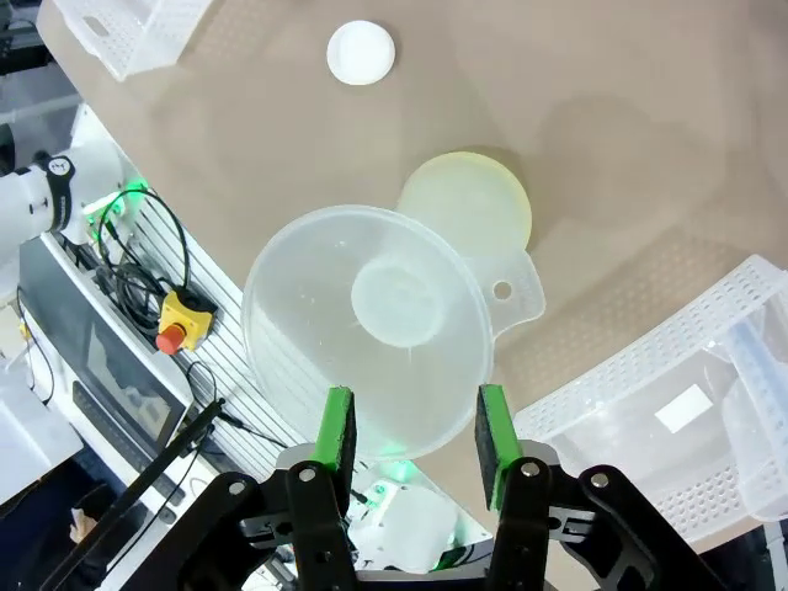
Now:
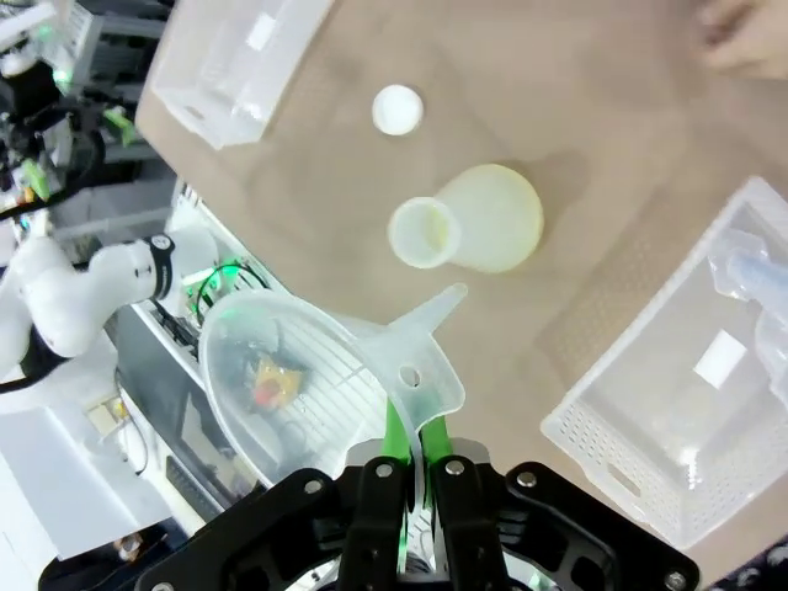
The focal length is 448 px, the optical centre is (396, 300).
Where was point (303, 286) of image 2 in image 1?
[219, 246]
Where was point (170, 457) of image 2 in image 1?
[77, 382]
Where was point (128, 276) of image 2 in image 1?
[22, 214]
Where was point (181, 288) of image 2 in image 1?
[82, 218]
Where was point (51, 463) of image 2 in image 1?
out of view
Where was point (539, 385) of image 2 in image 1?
hidden
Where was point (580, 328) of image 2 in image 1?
[546, 353]
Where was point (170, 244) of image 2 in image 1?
[69, 168]
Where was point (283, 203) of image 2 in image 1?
[199, 144]
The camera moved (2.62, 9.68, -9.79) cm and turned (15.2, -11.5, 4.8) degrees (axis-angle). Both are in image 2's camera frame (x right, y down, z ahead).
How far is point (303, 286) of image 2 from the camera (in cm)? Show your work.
Same point in image 1: (219, 246)
Lens distortion: too large to triangulate
Estimated depth: about 57.3 cm
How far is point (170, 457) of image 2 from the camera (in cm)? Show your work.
Same point in image 1: (77, 382)
Lens distortion: too large to triangulate
Estimated depth: about 107.1 cm
